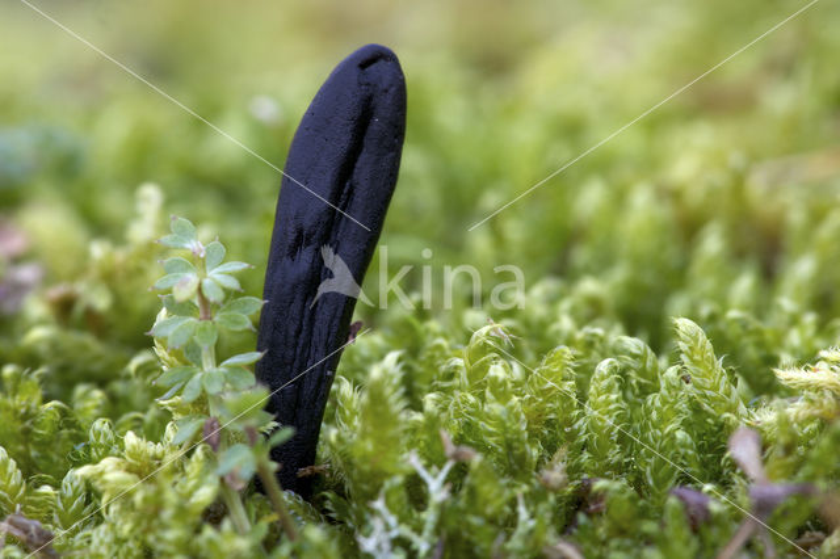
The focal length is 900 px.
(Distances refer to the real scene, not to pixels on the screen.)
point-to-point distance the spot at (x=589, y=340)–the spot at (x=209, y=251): 2.0 in
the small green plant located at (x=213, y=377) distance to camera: 3.2 in
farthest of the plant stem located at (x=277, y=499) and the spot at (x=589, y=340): the spot at (x=589, y=340)
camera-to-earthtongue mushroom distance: 3.3 in
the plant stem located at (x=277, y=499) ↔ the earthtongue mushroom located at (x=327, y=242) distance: 0.9 in
